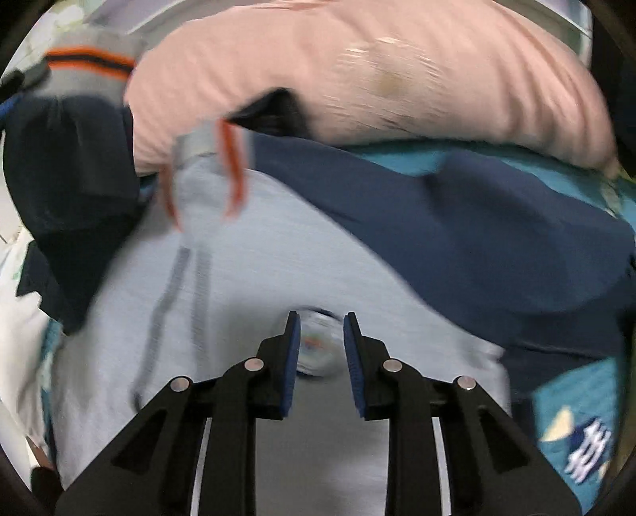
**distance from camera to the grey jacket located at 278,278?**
I'd estimate 17.2 centimeters.

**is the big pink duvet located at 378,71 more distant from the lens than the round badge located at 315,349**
Yes.

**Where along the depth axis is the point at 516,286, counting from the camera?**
Roughly 14.0 centimeters from the viewpoint.

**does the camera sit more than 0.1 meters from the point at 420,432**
No.

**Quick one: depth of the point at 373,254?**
Looks like 18.2 centimeters.

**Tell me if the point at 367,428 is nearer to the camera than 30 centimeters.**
Yes.

